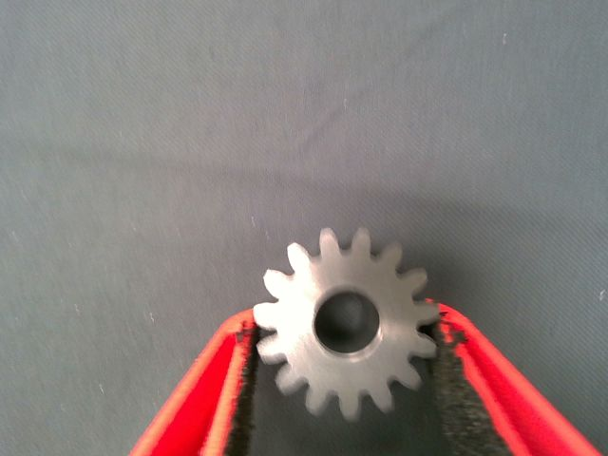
- The spot at x=280, y=342 and the spot at x=417, y=84: which is further from the camera?
- The spot at x=417, y=84 lies farther out.
- Check the photo: how much farther is the spot at x=469, y=223 than the smaller gear near x=304, y=327?
- Estimated 3.0 centimetres.
- does the spot at x=340, y=278 exceed 4.6 centimetres in distance from the camera
Answer yes or no.
- Yes.
- More than 5 centimetres between the camera and the spot at x=335, y=308? Answer yes or no.
- Yes.
- So how far away from us is the spot at x=153, y=109 in this picture?
- Looks like 11.0 centimetres.
- Depth estimate for the spot at x=348, y=338, please.
- The spot at x=348, y=338 sits about 9.1 centimetres away.
